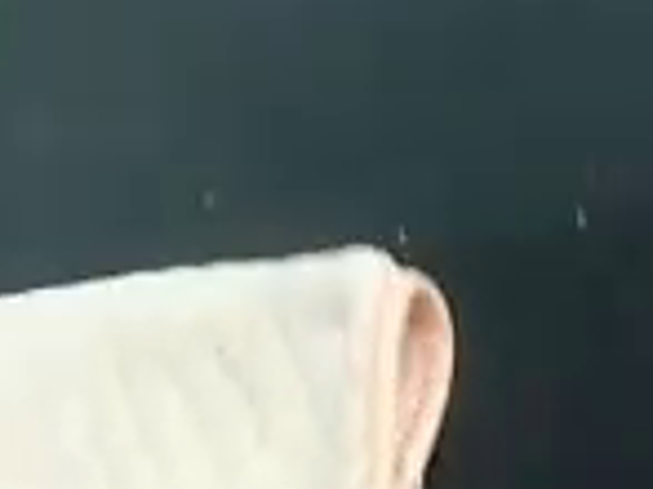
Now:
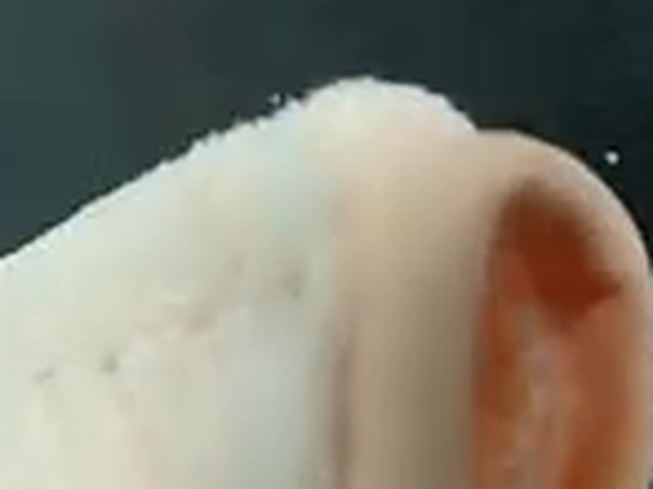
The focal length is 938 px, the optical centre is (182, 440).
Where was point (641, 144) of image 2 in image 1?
[418, 234]
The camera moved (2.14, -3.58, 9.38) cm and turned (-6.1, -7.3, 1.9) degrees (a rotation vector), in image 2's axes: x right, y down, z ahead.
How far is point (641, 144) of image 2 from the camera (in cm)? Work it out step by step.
In image 1: (418, 234)
Lens distortion: too large to triangulate
Depth ~ 10.8 cm
